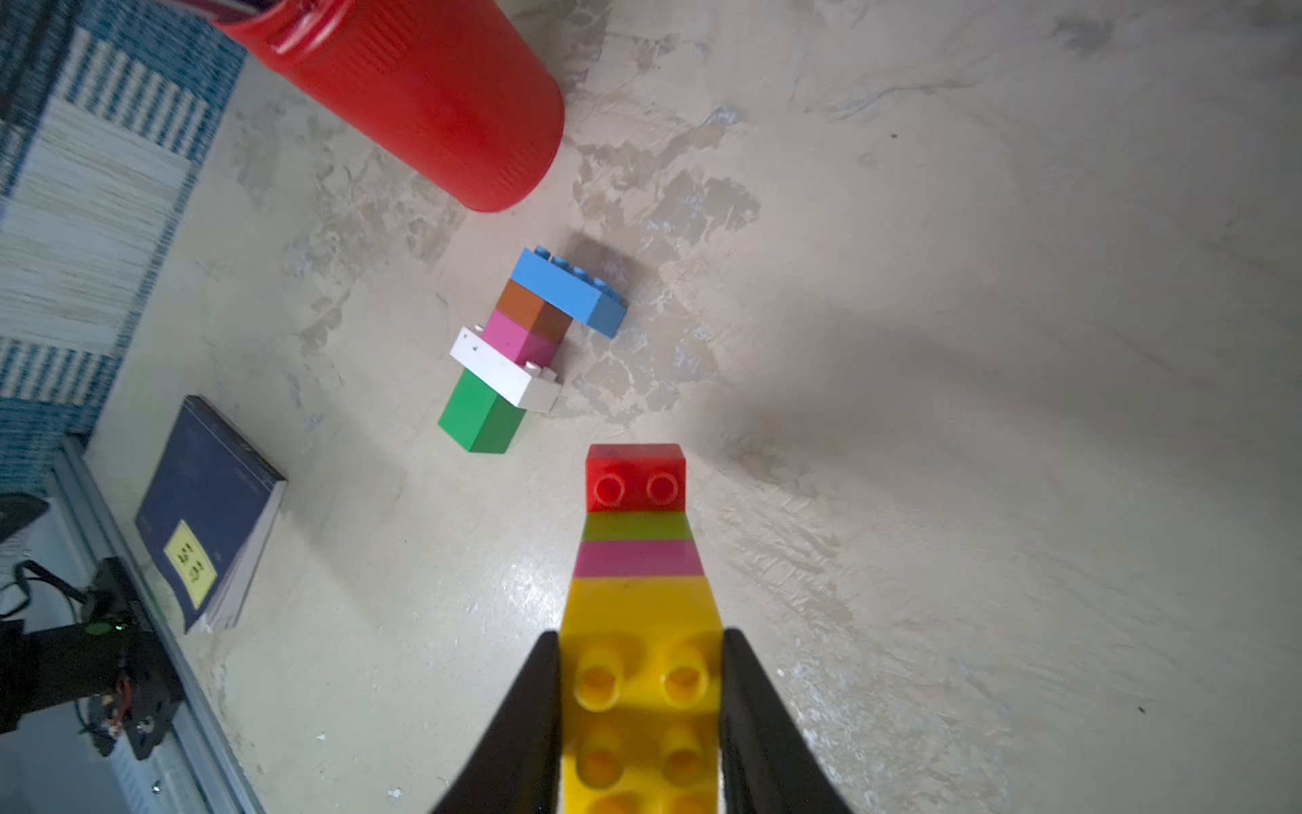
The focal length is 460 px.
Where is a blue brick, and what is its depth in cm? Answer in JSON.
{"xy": [563, 283], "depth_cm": 26.4}
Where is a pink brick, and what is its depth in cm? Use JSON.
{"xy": [522, 346], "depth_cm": 27.1}
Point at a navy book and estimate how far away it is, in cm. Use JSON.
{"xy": [205, 515], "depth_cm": 41.3}
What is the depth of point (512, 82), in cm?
27.5
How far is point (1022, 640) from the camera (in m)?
0.19
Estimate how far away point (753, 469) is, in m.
0.24
